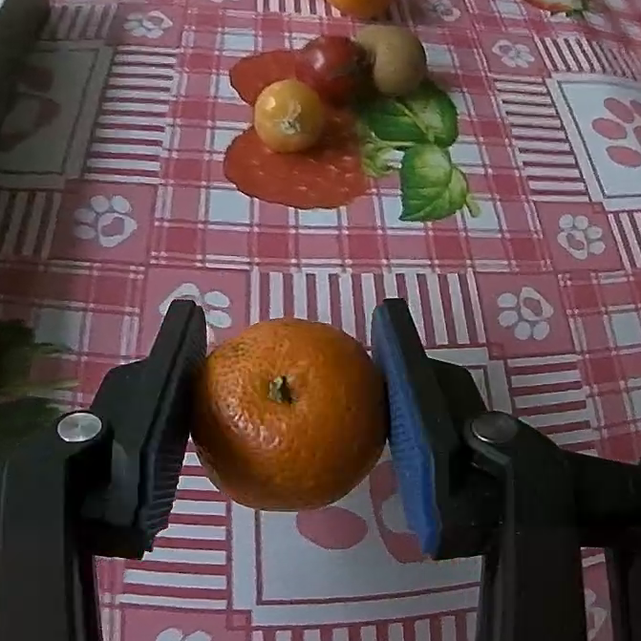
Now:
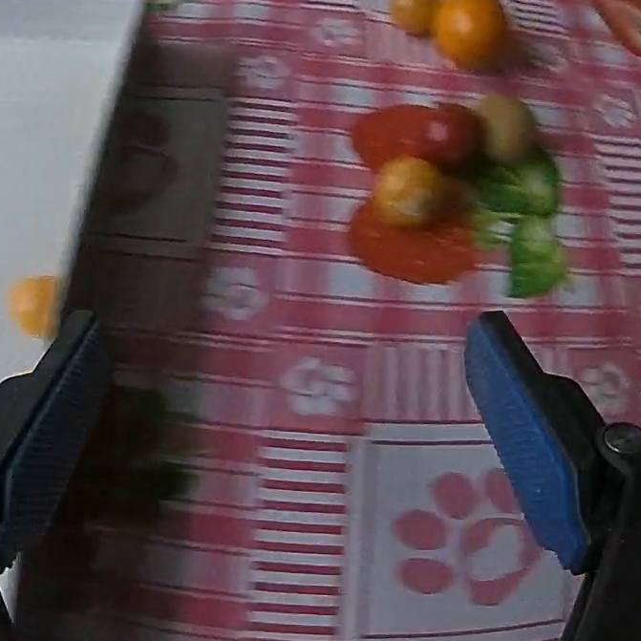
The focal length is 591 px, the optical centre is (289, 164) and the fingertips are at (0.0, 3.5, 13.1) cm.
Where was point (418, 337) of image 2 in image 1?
[303, 261]
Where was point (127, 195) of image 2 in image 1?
[7, 135]
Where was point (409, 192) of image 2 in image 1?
[284, 109]
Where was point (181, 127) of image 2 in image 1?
[65, 74]
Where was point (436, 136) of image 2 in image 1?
[315, 64]
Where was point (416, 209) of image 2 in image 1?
[291, 126]
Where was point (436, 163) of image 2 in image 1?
[317, 90]
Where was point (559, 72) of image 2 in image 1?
[453, 20]
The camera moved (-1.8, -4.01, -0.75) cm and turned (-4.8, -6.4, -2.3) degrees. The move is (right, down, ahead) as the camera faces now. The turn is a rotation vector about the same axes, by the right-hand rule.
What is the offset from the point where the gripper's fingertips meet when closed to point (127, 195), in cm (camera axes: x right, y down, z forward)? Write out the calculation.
In image 1: (7, 135)
Lens distortion: large, but it mostly cancels out here
Without the rotation = (7, 135) rotated by (4.8, 6.4, 2.3) degrees = (85, 78)
Disparity in y = 78 − 195 = -117 px
Pixels from centre = 78 − 164 = -86 px
Depth = (focal length × move down − pixels from centre × move ahead) / disparity = (591 × (-4.01) − (-86) × (-0.75)) / (-117) = (-2369.91 − 64.5) / (-117) = -2434.41 / (-117) = 20.8 cm
Right of the camera = (x − centre x) × depth / focal length = (127 − 289) × 20.8 / 591 = -5.7 cm
Down from the camera = (y − centre y) × depth / focal length = (195 − 164) × 20.8 / 591 = 1.1 cm
Offset = (right, down, depth) − fingertips = (-5.7, 1.1, 20.8) − (0.0, 3.5, 13.1) = (-5.7, -2.4, 7.7) cm
If I closed now, would that point be between the fingertips? no
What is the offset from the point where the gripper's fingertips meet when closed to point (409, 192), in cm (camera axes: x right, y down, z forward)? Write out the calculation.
In image 1: (284, 109)
Lens distortion: small
Without the rotation = (284, 109) rotated by (4.8, 6.4, 2.3) degrees = (354, 59)
Disparity in y = 59 − 192 = -133 px
Pixels from centre = 59 − 164 = -105 px
Depth = (focal length × move down − pixels from centre × move ahead) / disparity = (591 × (-4.01) − (-105) × (-0.75)) / (-133) = (-2369.91 − 78.75) / (-133) = -2448.66 / (-133) = 18.4 cm
Right of the camera = (x − centre x) × depth / focal length = (409 − 289) × 18.4 / 591 = 3.7 cm
Down from the camera = (y − centre y) × depth / focal length = (192 − 164) × 18.4 / 591 = 0.9 cm
Offset = (right, down, depth) − fingertips = (3.7, 0.9, 18.4) − (0.0, 3.5, 13.1) = (3.7, -2.6, 5.3) cm
If I closed now, would that point be between the fingertips? no
